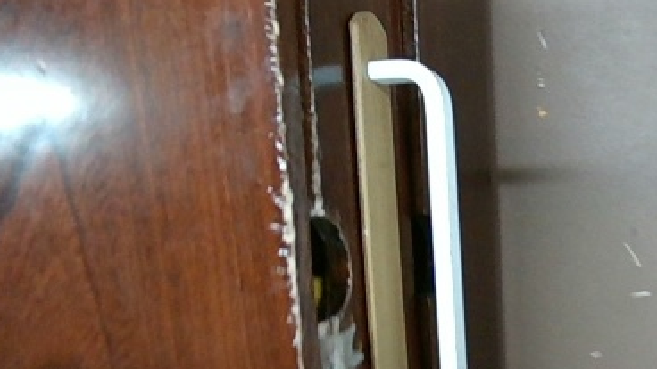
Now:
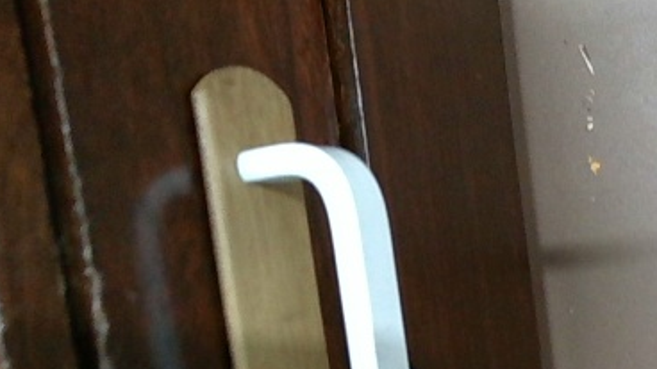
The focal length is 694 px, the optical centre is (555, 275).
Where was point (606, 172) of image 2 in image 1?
[549, 117]
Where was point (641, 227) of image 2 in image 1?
[571, 157]
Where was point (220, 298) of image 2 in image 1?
[355, 144]
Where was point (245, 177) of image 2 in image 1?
[371, 76]
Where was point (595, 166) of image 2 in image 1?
[542, 113]
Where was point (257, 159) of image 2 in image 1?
[379, 67]
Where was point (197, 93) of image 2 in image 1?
[351, 23]
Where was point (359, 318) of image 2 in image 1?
[437, 162]
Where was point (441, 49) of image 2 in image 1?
[453, 17]
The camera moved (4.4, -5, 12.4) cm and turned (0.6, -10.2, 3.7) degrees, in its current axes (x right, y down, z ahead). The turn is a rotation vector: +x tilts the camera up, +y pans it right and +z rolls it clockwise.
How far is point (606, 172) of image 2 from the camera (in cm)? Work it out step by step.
Match in image 1: (549, 117)
Lens distortion: small
Without the rotation = (549, 117) rotated by (-0.6, 10.2, -3.7) degrees = (663, 119)
Disparity in x = 663 - 606 = 57 px
Pixels from centre = 663 - 555 = 108 px
Depth = (focal length × move right - pixels from centre × move ahead) / disparity = (694 × 4.4 - 108 × 12.4) / 57 = (3053.6 - 1339.2) / 57 = 1714.4 / 57 = 30.1 cm
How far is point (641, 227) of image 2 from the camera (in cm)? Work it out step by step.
Match in image 1: (571, 157)
Lens distortion: small
Without the rotation = (571, 157) rotated by (-0.6, 10.2, -3.7) degrees = (689, 157)
Disparity in y = 157 - 227 = -70 px
Pixels from centre = 157 - 275 = -118 px
Depth = (focal length × move down - pixels from centre × move ahead) / disparity = (694 × (-5) - (-118) × 12.4) / (-70) = (-3470 - (-1463.2)) / (-70) = -2006.8 / (-70) = 28.7 cm
